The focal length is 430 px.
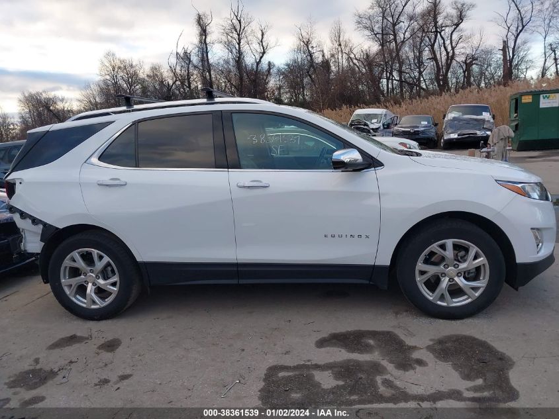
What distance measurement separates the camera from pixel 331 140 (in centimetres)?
361

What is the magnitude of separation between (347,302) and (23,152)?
3.33 metres

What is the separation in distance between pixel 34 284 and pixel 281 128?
142 inches

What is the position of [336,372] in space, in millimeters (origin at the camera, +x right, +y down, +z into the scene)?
(383, 1102, 2903)

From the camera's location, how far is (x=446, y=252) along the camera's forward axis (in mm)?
3423

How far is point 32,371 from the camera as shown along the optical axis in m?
3.15

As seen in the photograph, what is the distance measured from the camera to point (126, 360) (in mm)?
3210

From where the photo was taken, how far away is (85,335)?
144 inches

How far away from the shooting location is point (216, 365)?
307 centimetres

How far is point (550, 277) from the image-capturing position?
14.5ft

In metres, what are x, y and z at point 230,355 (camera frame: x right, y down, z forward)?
(-0.36, 1.09, 3.20)

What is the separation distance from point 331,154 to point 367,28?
48.5 m

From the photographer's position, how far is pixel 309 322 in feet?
12.0

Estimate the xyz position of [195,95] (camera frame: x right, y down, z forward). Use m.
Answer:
(-3.92, -5.28, 19.90)

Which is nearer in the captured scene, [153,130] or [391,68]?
[153,130]

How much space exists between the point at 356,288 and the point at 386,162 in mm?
1471

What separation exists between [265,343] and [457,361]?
4.58 ft

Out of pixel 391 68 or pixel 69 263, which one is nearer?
pixel 69 263

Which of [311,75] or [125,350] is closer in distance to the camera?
[125,350]

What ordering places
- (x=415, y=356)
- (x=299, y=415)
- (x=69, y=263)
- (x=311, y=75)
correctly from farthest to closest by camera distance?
(x=311, y=75), (x=69, y=263), (x=415, y=356), (x=299, y=415)

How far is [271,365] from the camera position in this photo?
3029 mm

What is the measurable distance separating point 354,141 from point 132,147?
192 centimetres

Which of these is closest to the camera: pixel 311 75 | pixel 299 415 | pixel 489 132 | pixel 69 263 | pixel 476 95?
pixel 299 415
